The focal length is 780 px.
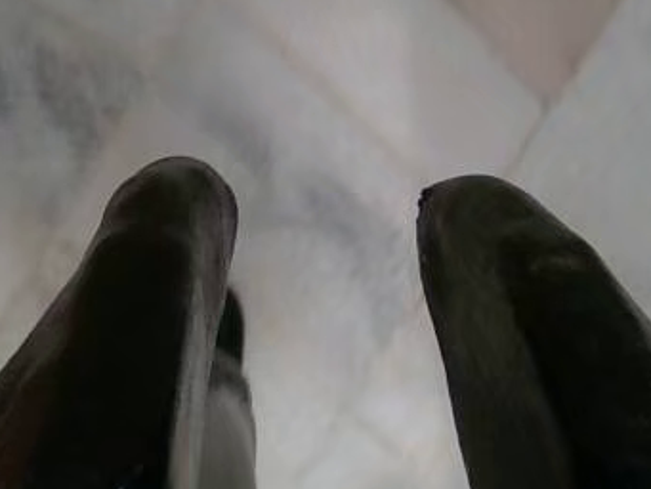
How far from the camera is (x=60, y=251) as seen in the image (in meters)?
0.631

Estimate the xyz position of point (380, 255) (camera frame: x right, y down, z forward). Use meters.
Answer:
(0.045, 0.007, 0.657)

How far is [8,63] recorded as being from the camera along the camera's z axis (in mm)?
608

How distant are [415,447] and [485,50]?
34.1 cm

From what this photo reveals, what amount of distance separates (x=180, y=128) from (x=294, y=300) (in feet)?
0.568

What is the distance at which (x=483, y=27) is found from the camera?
64.2 centimetres

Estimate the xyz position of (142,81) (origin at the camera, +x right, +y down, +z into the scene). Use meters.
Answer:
(-0.154, -0.137, 0.621)

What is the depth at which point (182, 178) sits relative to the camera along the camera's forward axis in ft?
0.304

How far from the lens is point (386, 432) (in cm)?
67.3

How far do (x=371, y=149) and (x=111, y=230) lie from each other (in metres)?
0.574

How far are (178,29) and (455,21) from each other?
0.768 feet

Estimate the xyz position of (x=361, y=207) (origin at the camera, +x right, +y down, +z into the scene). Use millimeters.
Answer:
(29, -33, 651)

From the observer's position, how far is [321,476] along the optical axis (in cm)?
67.2

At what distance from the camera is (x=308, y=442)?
669 mm

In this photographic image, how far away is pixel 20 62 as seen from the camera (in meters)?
0.609

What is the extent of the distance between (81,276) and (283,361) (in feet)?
1.941

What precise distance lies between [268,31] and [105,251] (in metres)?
0.580

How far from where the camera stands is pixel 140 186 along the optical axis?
0.301 ft
